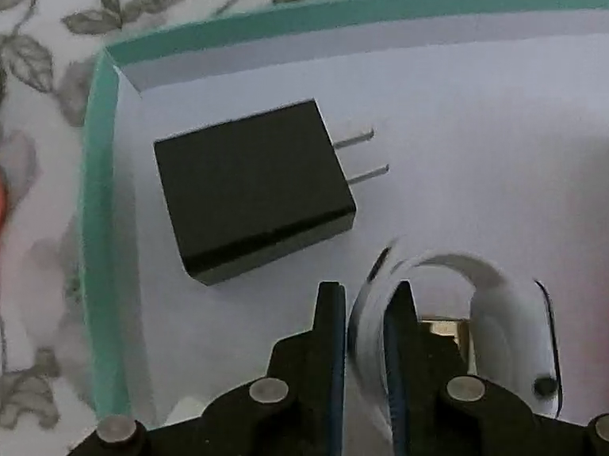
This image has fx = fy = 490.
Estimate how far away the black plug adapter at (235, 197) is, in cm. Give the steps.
Real size ~ 5.0 cm
Opposite edges: (169, 216), (341, 168)
Apparent size = sqrt((341 - 169)**2 + (216 - 168)**2) = 179 px
Distance from the camera = focal length * real size / apparent size = 490 * 5.0 / 179 = 13.7 cm
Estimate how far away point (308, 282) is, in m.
0.153
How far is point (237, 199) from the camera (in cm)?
13.1
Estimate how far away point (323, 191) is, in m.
0.136
